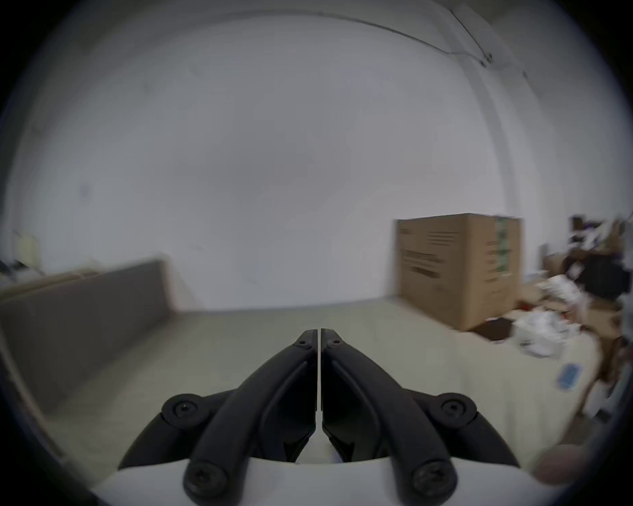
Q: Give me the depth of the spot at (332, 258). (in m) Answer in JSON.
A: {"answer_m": 1.157}
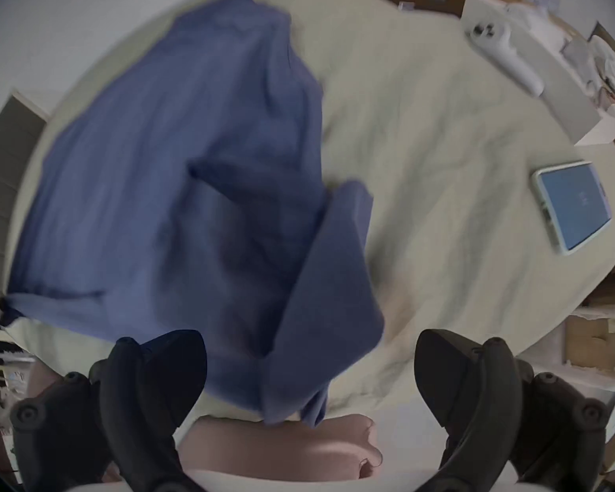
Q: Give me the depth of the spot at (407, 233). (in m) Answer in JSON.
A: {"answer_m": 0.127}
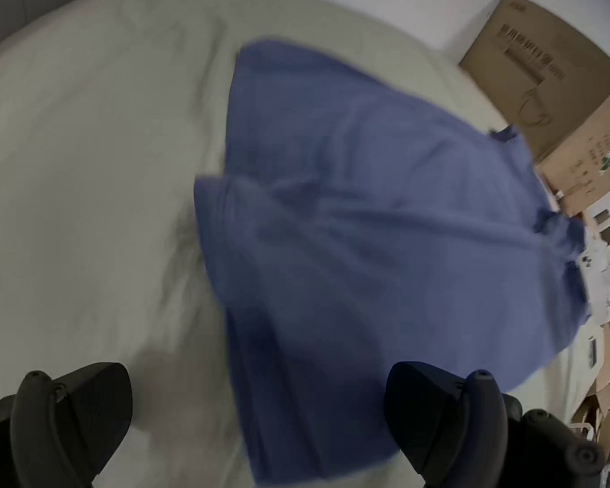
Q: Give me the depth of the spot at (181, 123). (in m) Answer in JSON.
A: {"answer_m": 0.140}
